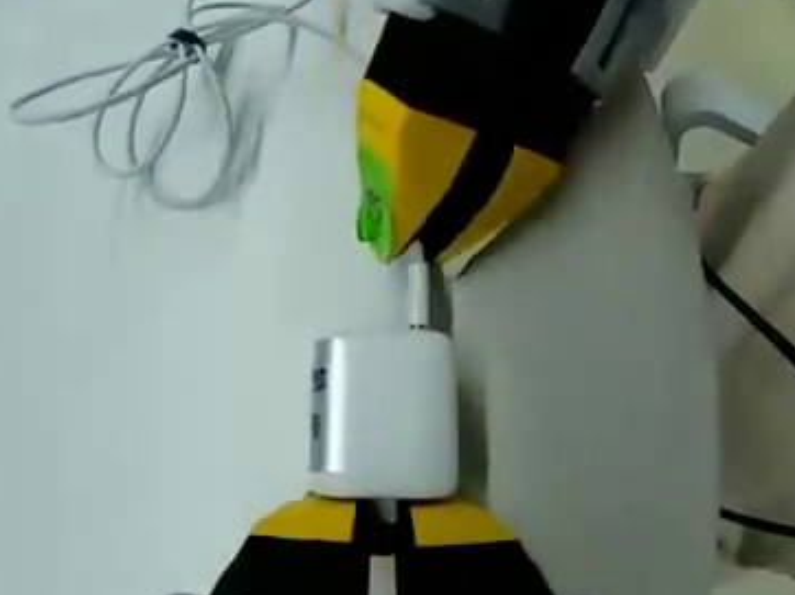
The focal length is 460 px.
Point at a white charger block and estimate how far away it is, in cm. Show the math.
Pixel: (385, 442)
Edge pixels: (312, 413), (455, 413)
Size in the image = 455 - 312 = 143 px
Physical size ≈ 3.3 cm
Depth = focal length × physical size / size in the image = 460 × 3.3 / 143 = 10.6 cm
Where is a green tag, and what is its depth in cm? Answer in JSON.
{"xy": [374, 205], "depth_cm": 12.9}
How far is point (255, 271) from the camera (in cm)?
15.3
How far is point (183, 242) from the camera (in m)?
0.158
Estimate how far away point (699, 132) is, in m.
0.414
